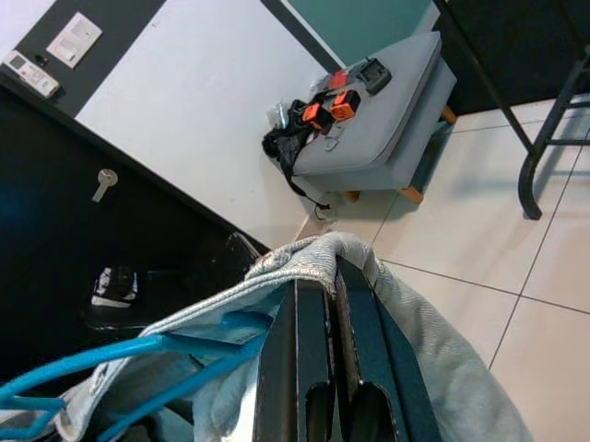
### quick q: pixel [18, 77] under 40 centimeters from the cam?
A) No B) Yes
A

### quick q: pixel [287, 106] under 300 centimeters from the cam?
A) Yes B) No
A

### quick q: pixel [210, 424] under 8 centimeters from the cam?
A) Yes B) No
B

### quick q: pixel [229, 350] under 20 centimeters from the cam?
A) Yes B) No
A

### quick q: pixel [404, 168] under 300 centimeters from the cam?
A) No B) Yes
B

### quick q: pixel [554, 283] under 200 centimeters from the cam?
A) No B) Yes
B

